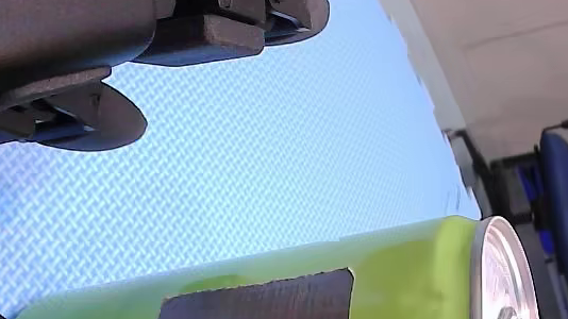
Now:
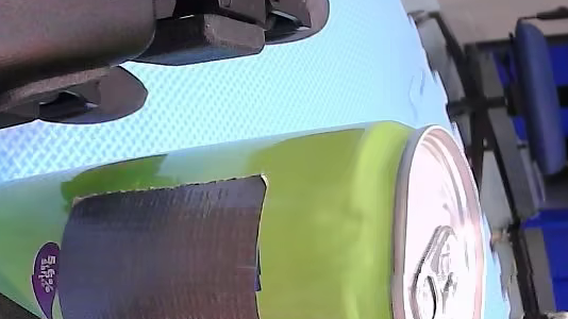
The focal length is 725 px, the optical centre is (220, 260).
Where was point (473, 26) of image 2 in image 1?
[499, 141]
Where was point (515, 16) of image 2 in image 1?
[539, 128]
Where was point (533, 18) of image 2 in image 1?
[557, 127]
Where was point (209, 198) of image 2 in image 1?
[299, 290]
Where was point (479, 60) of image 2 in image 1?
[505, 176]
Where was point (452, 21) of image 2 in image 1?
[478, 139]
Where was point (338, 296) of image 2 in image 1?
out of view
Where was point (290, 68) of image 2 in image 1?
[336, 187]
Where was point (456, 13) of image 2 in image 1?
[482, 129]
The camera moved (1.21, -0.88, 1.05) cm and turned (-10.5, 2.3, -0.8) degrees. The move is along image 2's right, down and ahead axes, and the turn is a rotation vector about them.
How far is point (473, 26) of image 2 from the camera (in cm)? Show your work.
Same point in image 1: (499, 141)
Lens distortion: too large to triangulate
Depth by eye ≈ 214.2 cm
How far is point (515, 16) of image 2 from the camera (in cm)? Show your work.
Same point in image 1: (539, 128)
Lens distortion: too large to triangulate
Depth by eye ≈ 202.5 cm
